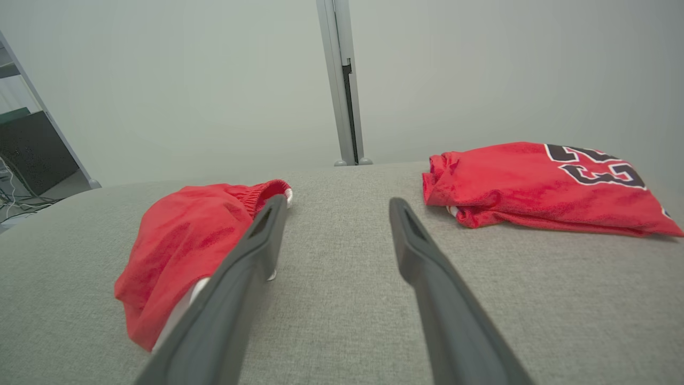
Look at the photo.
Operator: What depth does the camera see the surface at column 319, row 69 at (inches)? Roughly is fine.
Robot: 25 in
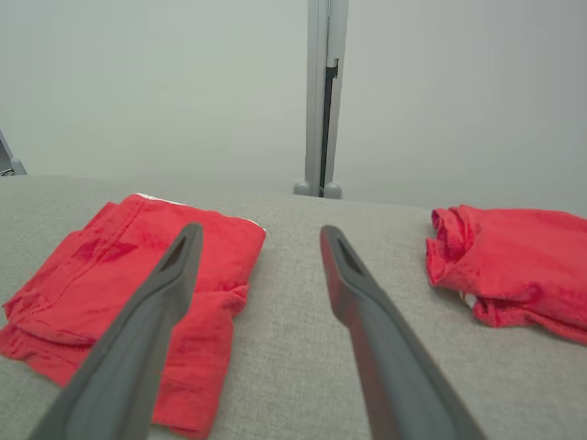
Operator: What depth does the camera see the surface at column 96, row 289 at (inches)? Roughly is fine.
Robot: 8 in
